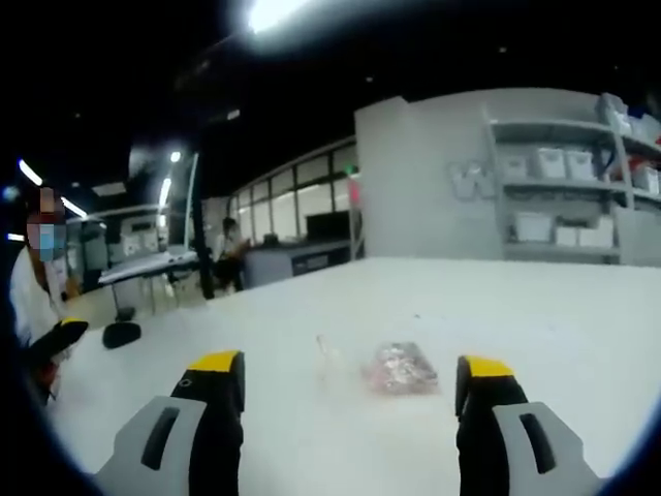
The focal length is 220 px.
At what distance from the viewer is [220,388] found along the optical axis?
6.5 centimetres

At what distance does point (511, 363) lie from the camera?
0.581ft

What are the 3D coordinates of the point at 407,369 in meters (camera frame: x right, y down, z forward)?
(0.064, 0.117, 0.197)

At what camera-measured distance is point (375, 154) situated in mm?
2632

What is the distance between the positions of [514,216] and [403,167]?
145.3cm

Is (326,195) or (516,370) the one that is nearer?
(516,370)

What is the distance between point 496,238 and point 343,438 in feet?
8.511

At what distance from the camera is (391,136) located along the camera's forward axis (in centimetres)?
247.9

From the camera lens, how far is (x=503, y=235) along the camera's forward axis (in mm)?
1875

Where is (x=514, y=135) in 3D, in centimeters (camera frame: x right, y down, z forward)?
(176.3, -124.6, 149.6)

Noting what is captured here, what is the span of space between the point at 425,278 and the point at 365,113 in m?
2.849

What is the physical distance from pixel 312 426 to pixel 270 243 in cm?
259.1

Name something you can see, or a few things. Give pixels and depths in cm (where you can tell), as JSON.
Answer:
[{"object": "bag", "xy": [388, 369], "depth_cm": 21.0}, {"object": "white counter", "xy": [537, 331]}]

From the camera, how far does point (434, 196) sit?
2.413 m

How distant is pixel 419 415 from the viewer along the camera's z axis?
14.4 centimetres

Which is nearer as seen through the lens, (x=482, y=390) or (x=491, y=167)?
(x=482, y=390)

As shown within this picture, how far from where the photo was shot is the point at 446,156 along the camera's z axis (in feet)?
7.438
